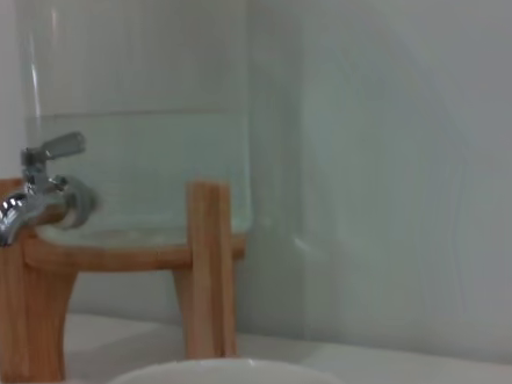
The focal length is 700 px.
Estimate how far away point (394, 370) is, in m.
0.50
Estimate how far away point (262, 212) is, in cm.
58.7
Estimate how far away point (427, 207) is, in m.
0.52
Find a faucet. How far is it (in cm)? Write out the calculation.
Pixel: (36, 201)
Opposite edges: (26, 148), (46, 224)
Size in pixels = sqrt((46 - 26)**2 + (224 - 148)**2) = 79 px
True size ~ 4.5 cm
Depth = focal length * true size / size in pixels = 700 * 4.5 / 79 = 39.9 cm
